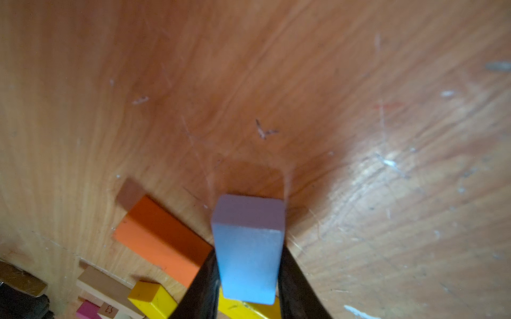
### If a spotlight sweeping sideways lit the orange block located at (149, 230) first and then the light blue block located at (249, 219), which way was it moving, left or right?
right

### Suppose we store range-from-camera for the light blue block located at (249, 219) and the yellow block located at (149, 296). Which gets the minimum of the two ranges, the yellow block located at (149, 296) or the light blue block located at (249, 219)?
the light blue block

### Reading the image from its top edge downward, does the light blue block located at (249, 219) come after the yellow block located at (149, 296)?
no

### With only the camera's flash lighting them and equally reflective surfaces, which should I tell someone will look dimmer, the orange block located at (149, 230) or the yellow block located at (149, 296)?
the yellow block

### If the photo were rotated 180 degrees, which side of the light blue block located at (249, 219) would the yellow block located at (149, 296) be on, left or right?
right

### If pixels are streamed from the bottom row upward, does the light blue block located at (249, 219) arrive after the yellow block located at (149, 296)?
yes

